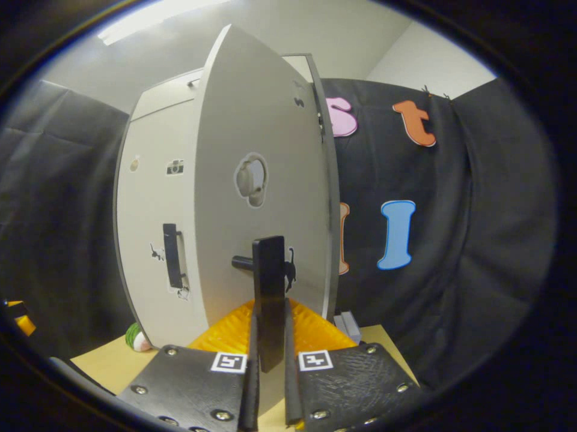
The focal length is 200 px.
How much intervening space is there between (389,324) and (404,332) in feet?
0.46

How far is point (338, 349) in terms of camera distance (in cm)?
6.5

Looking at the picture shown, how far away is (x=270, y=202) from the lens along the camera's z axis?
17.3cm

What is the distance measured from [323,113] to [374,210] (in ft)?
1.59

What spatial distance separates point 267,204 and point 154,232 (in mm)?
326

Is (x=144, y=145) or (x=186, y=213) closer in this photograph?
(x=186, y=213)

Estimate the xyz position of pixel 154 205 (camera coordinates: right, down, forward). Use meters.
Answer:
(-0.288, -0.028, 0.343)

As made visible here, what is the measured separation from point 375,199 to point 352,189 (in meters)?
0.10

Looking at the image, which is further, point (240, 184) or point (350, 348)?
point (240, 184)

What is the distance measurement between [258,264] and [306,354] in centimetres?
6.4

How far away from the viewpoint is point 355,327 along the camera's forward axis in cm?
44.8

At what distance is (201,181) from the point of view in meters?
0.11

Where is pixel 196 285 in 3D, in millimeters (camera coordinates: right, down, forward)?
(-60, 52, 108)

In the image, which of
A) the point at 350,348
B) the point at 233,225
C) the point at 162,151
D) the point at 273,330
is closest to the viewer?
the point at 350,348

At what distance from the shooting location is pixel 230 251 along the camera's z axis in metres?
0.13

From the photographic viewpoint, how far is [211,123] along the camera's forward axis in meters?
0.12

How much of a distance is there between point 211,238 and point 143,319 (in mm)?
533

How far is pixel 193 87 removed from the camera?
343 mm

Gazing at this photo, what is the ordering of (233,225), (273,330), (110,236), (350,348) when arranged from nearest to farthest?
1. (350,348)
2. (273,330)
3. (233,225)
4. (110,236)

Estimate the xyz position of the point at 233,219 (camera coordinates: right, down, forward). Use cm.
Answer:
(-4.0, 0.3, 13.6)

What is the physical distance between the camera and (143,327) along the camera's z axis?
35.6 cm

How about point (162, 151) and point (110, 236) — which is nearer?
point (162, 151)

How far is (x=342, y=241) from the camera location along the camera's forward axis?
68.6cm
